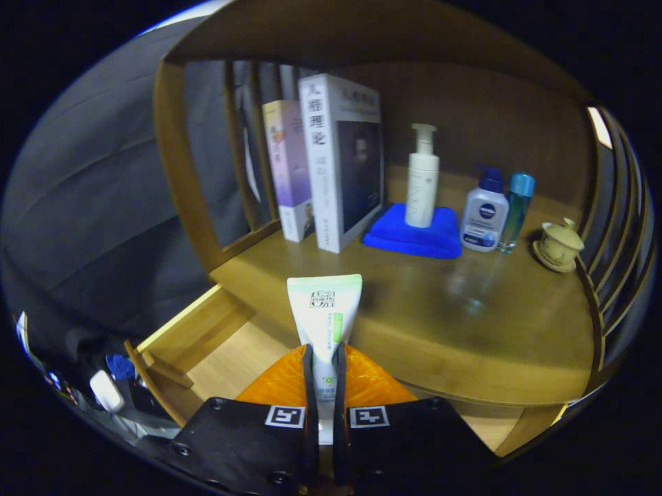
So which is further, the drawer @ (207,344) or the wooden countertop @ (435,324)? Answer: drawer
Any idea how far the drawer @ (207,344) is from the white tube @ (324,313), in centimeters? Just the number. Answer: 25.7
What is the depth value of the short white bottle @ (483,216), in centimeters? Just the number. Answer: 25.2
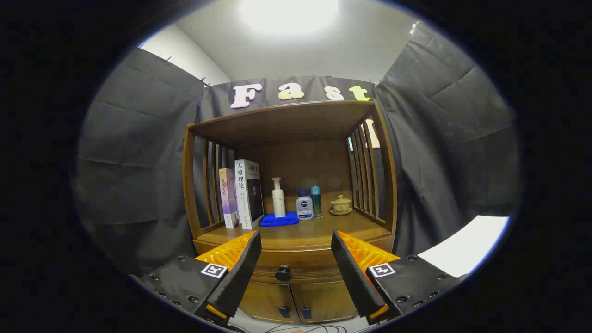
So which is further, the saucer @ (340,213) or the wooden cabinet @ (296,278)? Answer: saucer
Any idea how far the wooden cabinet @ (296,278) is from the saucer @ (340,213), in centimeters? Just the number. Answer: 32.4
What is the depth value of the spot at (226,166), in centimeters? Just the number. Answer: 59.6
